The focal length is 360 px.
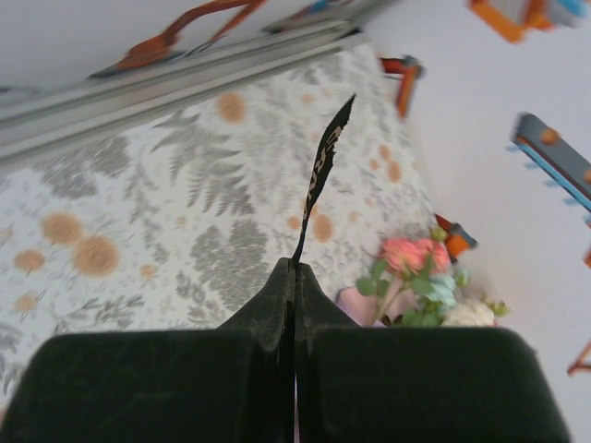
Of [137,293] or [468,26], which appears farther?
[468,26]

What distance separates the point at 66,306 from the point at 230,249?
18.3 centimetres

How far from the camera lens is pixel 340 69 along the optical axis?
58.4 centimetres

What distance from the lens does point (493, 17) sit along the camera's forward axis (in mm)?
516

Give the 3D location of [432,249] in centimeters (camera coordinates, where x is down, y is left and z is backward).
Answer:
(4.8, -24.4, -62.5)

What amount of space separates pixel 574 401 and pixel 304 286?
911 mm

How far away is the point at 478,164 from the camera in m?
0.633

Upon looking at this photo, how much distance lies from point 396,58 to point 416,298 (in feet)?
1.414

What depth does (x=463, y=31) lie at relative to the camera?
550 mm

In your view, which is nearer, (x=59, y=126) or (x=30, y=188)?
(x=30, y=188)

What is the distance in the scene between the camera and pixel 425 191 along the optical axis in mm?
711

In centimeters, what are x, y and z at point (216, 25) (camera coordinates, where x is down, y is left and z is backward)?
(-22.9, 8.8, -41.7)

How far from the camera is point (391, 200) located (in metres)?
0.646

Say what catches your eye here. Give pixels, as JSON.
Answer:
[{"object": "ribbon", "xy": [319, 170]}]

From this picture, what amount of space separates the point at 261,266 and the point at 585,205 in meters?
0.504

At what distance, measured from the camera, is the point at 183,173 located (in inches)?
16.51

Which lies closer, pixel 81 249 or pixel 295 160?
pixel 81 249

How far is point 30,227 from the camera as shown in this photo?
12.97 inches
